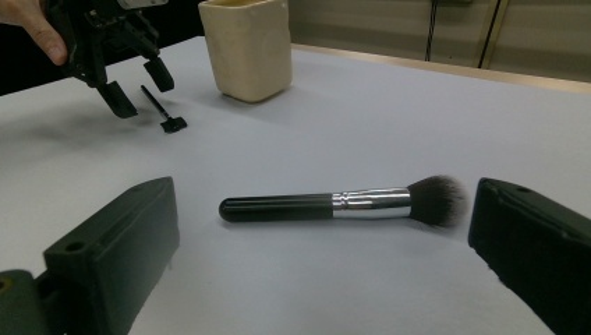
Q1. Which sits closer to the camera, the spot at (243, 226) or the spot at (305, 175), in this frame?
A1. Measured from the camera, the closer of the spot at (243, 226) and the spot at (305, 175) is the spot at (243, 226).

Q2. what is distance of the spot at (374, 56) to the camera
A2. From the viewpoint of this photo, the spot at (374, 56) is 54.6 centimetres away.

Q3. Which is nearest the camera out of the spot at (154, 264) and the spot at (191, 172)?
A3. Of the spot at (154, 264) and the spot at (191, 172), the camera is closer to the spot at (154, 264).

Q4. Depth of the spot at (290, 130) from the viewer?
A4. Relative to the camera, the spot at (290, 130) sits at a depth of 31.2 centimetres.

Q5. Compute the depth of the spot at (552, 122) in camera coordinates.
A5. From the lens, the spot at (552, 122) is about 28.9 centimetres away.

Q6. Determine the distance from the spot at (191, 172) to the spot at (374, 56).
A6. The Euclidean distance from the spot at (191, 172) to the spot at (374, 56) measures 41.8 centimetres.

